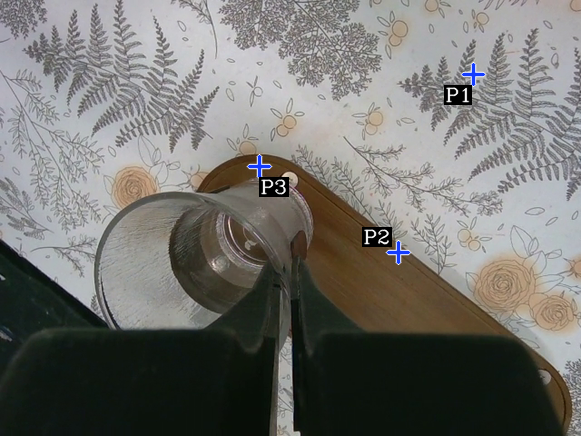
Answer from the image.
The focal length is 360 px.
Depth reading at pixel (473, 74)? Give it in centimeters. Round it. 24
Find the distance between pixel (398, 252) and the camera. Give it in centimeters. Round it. 24
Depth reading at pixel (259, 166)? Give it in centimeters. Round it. 24
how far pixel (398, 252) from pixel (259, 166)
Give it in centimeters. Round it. 11
